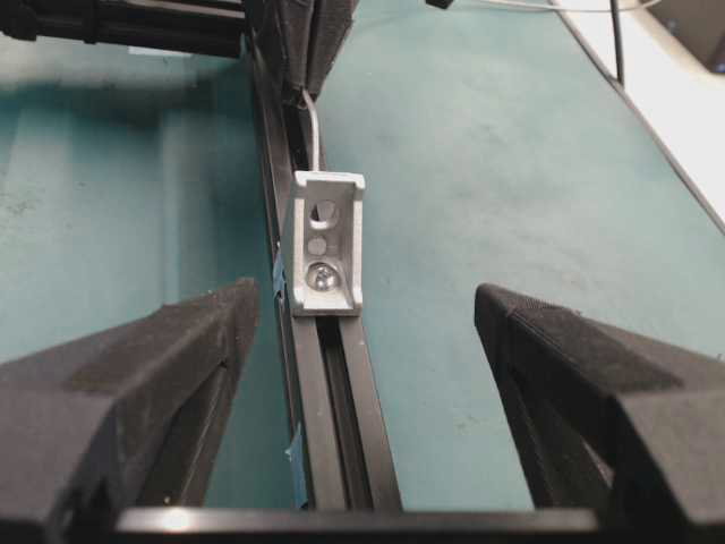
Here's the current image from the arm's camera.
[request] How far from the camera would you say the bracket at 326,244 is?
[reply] about 19.9 cm
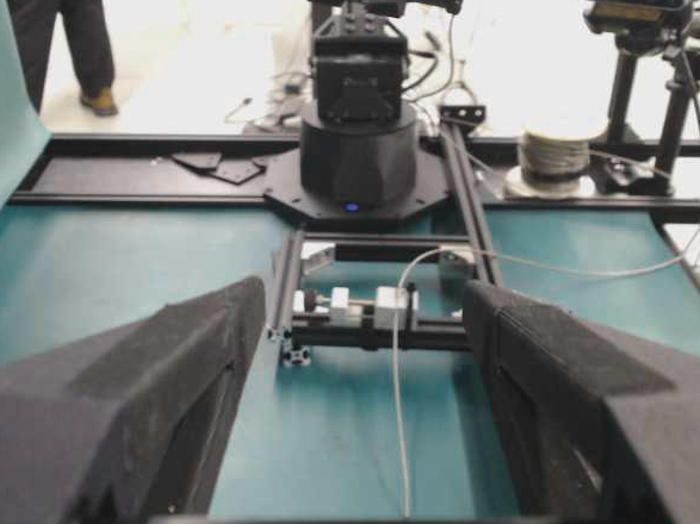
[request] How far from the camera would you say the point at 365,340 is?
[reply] about 56.8 cm
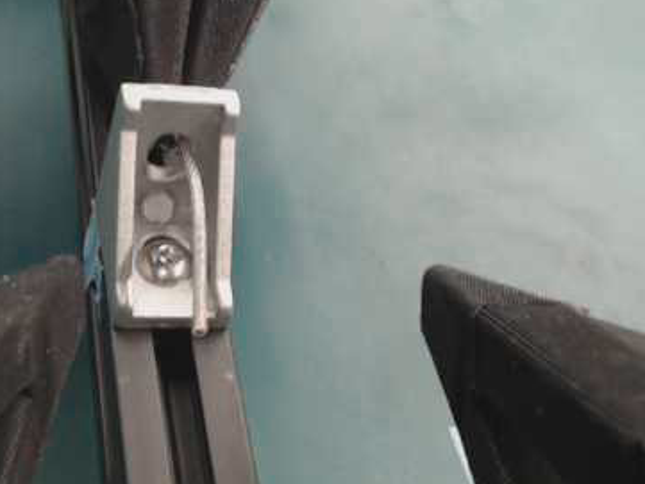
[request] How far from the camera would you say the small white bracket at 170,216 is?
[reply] about 18.5 cm
